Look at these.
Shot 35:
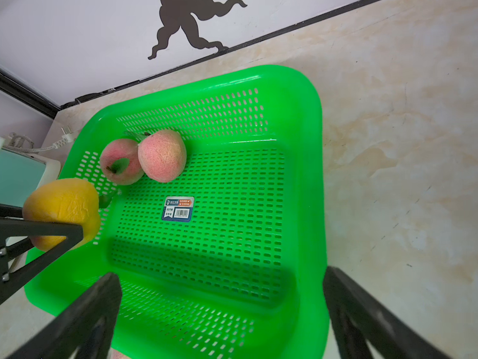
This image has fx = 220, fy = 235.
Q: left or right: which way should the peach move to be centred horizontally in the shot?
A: right
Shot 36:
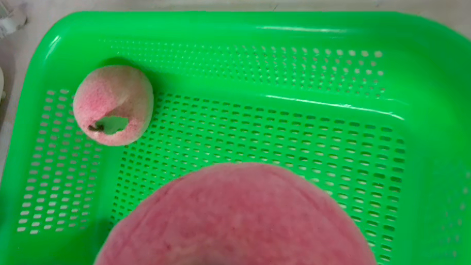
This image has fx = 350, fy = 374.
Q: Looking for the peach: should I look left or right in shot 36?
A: left
